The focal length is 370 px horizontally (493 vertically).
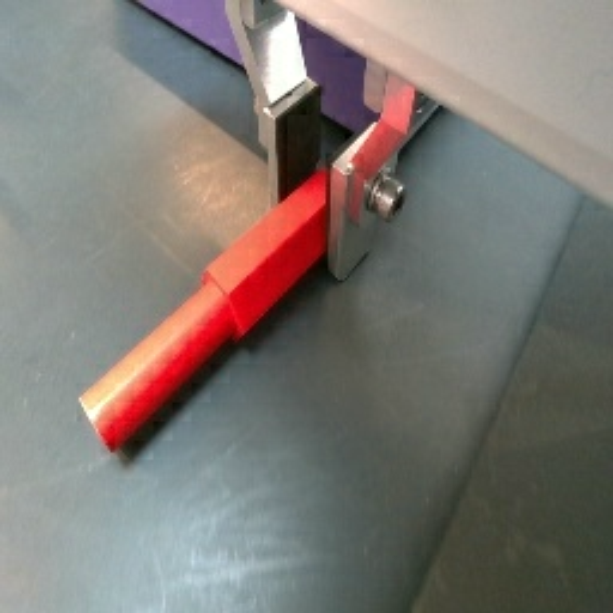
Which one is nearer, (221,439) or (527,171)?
(221,439)

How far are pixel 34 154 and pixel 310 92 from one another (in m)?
0.14

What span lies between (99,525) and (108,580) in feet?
0.04

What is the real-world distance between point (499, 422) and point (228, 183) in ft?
0.42

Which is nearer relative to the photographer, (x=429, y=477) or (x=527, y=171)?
(x=429, y=477)

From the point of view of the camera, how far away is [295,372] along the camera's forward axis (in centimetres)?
12.4

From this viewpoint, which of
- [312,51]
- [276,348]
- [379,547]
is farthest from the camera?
[312,51]

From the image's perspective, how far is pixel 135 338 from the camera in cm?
12.9

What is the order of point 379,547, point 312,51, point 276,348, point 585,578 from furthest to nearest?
point 312,51 > point 276,348 > point 379,547 > point 585,578

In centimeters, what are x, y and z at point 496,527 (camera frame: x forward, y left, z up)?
(8.6, -4.6, -3.9)

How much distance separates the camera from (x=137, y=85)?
20.5cm

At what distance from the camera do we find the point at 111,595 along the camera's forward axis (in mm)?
93

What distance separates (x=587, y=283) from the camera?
121mm

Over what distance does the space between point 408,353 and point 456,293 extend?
30mm

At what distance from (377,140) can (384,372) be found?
0.06 m

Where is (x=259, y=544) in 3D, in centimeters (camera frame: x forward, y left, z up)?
(9.9, 1.1, -4.8)

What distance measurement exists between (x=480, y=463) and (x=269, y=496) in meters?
0.06

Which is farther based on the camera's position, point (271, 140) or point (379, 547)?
point (271, 140)

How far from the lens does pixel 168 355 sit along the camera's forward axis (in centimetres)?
12.4

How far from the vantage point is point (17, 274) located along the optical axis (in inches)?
5.57

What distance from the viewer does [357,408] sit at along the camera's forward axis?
0.12m

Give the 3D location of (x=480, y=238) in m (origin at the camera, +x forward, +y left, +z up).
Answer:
(0.154, -0.075, 0.021)

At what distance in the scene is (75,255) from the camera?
14.7 cm
